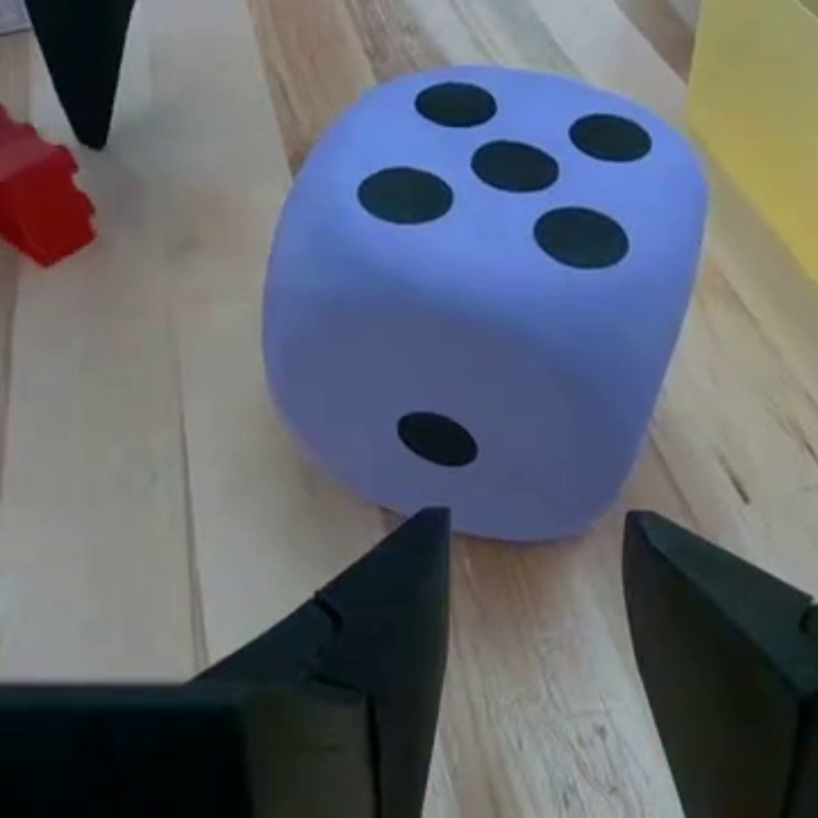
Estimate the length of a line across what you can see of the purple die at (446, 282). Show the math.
Physical size ≈ 7.5 cm
Endpoints: (275, 229), (670, 352)
Apparent size = √((670 - 275)² + (352 - 229)²) = 414 px
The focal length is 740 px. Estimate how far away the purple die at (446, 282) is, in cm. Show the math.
Distance from the camera = focal length × physical size / apparent size = 740 × 7.5 / 414 = 13.4 cm
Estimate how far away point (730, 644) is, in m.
0.071
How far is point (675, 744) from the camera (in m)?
0.086
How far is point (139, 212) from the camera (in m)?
0.244
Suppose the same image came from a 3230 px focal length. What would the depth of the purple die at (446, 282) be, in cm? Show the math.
Distance from the camera = focal length × physical size / apparent size = 3230 × 7.5 / 414 = 58.5 cm
